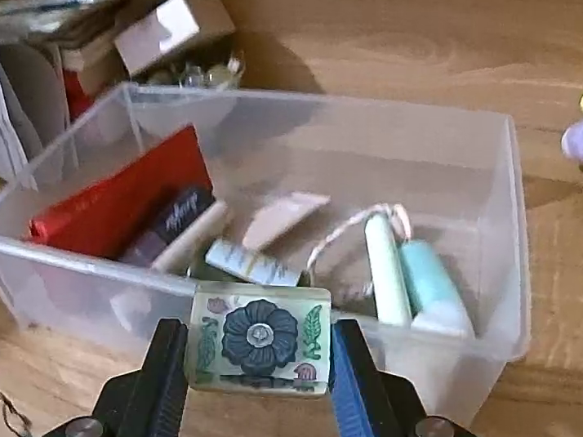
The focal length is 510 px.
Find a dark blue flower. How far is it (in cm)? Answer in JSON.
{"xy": [260, 334], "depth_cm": 12.1}
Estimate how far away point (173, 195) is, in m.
0.320
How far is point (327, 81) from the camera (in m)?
0.421
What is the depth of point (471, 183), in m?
0.287
